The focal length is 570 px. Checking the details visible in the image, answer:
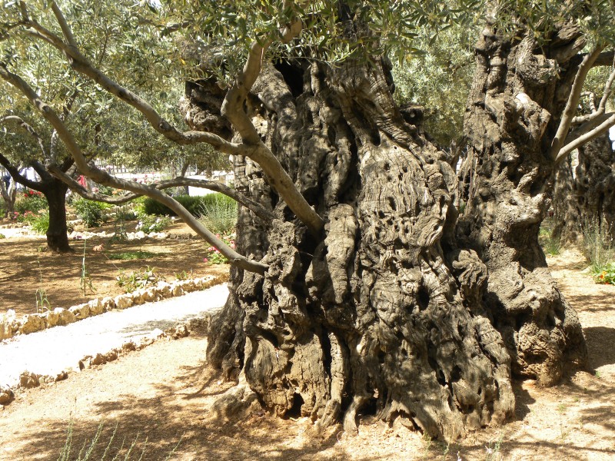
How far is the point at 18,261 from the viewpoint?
482 inches

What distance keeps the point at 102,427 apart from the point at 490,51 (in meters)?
4.95

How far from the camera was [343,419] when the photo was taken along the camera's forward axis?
447cm

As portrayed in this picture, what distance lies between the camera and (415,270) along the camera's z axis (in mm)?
4422

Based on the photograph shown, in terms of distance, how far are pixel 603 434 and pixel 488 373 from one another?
0.87m

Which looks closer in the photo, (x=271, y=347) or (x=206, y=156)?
(x=271, y=347)

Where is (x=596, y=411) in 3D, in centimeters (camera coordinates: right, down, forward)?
(225, 140, 445)

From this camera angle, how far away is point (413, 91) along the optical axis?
43.4ft

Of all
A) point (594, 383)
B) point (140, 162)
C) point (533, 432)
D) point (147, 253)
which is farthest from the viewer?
point (140, 162)

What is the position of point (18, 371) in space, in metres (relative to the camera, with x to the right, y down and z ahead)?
(-2.99, 1.46, 5.95)

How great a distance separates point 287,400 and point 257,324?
0.67 meters

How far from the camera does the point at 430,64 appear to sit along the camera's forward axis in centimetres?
1252

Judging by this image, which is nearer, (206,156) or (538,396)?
(538,396)

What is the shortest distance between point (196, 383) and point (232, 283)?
1.04 m

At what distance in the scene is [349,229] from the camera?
185 inches

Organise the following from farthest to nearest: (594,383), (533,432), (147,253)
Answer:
(147,253) > (594,383) > (533,432)

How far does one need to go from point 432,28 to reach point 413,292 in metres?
1.89

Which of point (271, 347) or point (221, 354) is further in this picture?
point (221, 354)

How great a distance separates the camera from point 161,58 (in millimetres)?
4961

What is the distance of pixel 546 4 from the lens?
184 inches

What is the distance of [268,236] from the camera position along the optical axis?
204 inches

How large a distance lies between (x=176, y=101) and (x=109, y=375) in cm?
863

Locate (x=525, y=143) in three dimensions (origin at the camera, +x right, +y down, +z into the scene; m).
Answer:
(2.04, -0.82, 5.36)
